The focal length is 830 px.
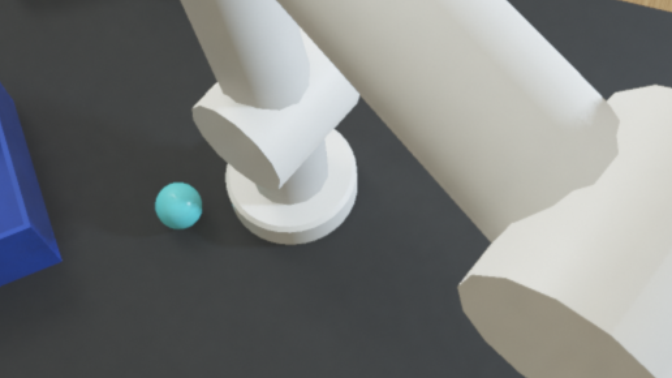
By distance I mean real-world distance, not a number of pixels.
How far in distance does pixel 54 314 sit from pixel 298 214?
0.815 ft

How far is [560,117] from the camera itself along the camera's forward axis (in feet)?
1.06

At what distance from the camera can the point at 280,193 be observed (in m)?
0.75

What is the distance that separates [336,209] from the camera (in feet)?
2.50

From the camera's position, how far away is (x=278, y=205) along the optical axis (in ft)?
2.51

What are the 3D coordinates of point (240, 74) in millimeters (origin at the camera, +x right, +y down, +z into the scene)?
(-69, -81, 599)

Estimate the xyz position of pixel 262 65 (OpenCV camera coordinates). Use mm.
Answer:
(-52, -87, 593)

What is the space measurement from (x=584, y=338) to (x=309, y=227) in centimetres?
47.5

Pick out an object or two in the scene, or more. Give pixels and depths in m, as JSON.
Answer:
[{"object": "ball", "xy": [179, 206], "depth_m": 0.763}]

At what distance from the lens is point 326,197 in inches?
30.16

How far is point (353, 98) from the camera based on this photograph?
2.236 ft

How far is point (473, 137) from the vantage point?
1.083 feet

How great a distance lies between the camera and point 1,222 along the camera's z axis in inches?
31.82
